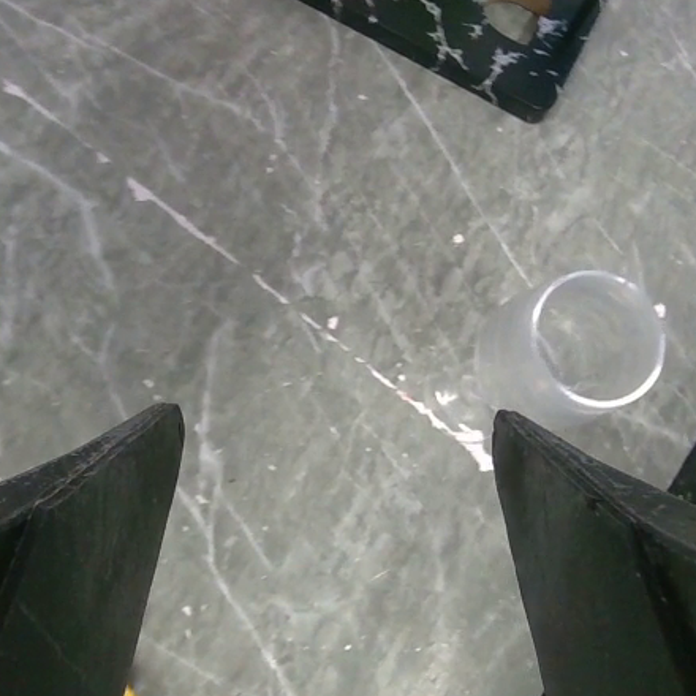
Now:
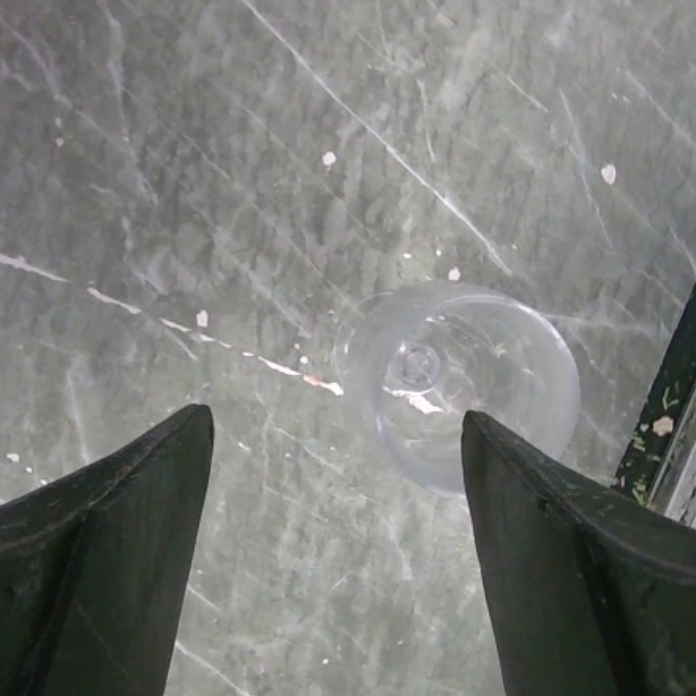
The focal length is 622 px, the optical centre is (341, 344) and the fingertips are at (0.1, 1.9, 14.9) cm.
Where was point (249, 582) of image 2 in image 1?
[304, 551]
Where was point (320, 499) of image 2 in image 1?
[384, 495]
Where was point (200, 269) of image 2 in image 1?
[342, 286]
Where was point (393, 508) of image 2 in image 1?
[441, 521]
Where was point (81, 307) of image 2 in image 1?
[244, 286]
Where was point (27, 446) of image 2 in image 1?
[163, 378]
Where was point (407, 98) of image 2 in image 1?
[523, 215]
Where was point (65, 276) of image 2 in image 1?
[240, 260]
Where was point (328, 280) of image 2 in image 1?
[435, 324]
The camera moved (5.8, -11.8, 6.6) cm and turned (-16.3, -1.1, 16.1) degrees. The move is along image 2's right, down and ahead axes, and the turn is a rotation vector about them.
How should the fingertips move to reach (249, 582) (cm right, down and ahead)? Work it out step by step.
Match in image 1: (304, 551)
Lens distortion: small
Corrected for the turn = (304, 551) rotated by (16.3, 1.1, -16.1) degrees = (349, 369)
Parallax in y = 369 - 582 = -213 px
Pixels from centre = 369 - 344 = 25 px
Depth = (focal length * move down - pixels from centre * move ahead) / parallax = (622 * (-11.8) - 25 * 6.6) / (-213) = (-7339.6 - 165) / (-213) = -7504.6 / (-213) = 35.2 cm
Right of the camera ≈ -5.3 cm
Down from the camera ≈ 13.6 cm
From the fingertips = (right, down, depth) - fingertips = (-5.3, 13.6, 35.2) - (0.1, 1.9, 14.9) = (-5.4, 11.7, 20.3) cm
Would the fingertips close on that exact spot? no
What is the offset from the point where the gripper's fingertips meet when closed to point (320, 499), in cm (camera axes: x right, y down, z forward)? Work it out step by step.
Match in image 1: (384, 495)
Lens distortion: small
Corrected for the turn = (384, 495) rotated by (16.3, 1.1, -16.1) degrees = (410, 299)
Parallax in y = 299 - 499 = -200 px
Pixels from centre = 299 - 344 = -45 px
Depth = (focal length * move down - pixels from centre * move ahead) / parallax = (622 * (-11.8) - (-45) * 6.6) / (-200) = (-7339.6 - (-297)) / (-200) = -7042.6 / (-200) = 35.2 cm
Right of the camera = (x - centre x) * depth / focal length = (320 - 341) * 35.2 / 622 = -1.2 cm
Down from the camera = (y - centre y) * depth / focal length = (499 - 344) * 35.2 / 622 = 8.8 cm
From the fingertips = (right, down, depth) - fingertips = (-1.2, 8.8, 35.2) - (0.1, 1.9, 14.9) = (-1.3, 6.9, 20.3) cm
Would the fingertips close on that exact spot? no
